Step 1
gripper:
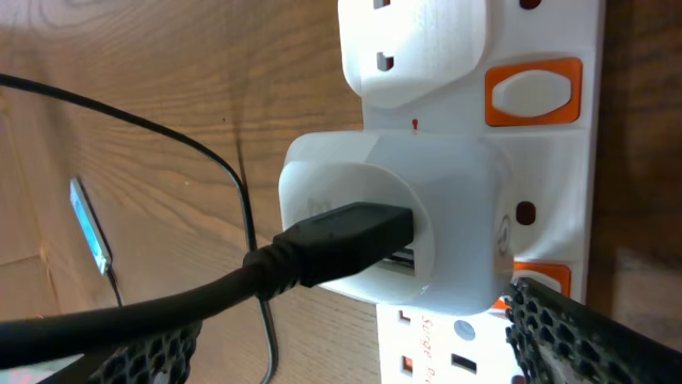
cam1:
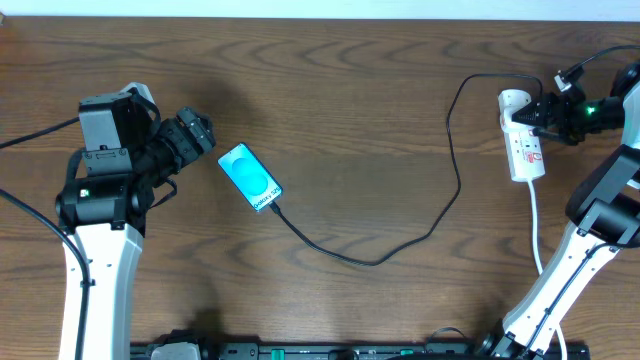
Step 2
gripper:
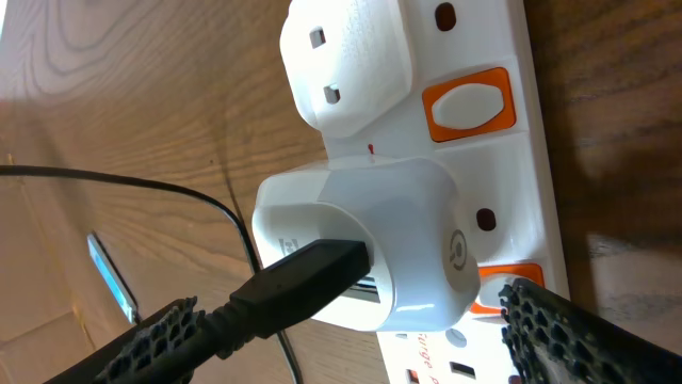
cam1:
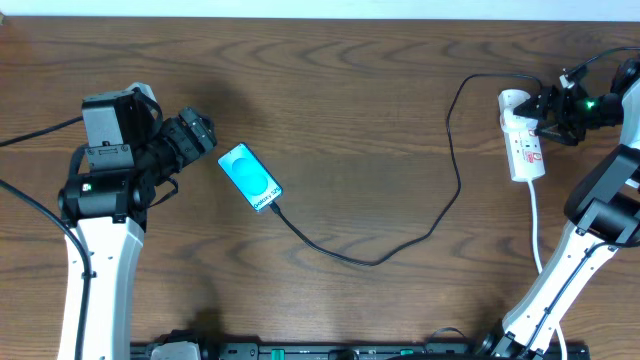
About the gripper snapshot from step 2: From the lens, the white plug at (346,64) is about 106 mm away.
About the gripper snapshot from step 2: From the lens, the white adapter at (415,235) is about 77 mm away.
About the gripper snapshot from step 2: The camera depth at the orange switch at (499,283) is 100 mm.
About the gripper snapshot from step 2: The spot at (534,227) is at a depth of 93 mm.
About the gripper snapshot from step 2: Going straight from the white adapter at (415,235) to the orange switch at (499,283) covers 42 mm.
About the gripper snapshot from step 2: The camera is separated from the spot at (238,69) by 187 mm.
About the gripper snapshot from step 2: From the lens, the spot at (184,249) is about 315 mm away.
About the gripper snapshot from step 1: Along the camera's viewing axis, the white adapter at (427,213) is 75 mm out.
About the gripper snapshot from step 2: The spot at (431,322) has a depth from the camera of 82 mm.
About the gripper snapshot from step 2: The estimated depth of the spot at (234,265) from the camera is 260 mm.
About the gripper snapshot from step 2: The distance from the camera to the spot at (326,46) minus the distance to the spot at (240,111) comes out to -88 mm.
